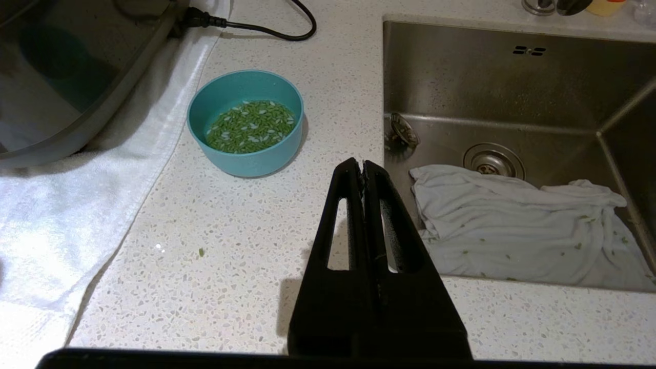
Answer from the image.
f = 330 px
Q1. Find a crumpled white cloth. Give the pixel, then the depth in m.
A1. x=517, y=225, 0.56 meters

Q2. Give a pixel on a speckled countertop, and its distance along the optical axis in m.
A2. x=231, y=266, 0.30 meters

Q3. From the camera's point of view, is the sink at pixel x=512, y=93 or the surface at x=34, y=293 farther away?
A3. the sink at pixel x=512, y=93

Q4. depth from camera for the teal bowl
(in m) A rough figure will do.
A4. around 0.36 meters

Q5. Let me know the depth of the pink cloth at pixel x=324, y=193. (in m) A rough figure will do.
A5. no pink cloth in view

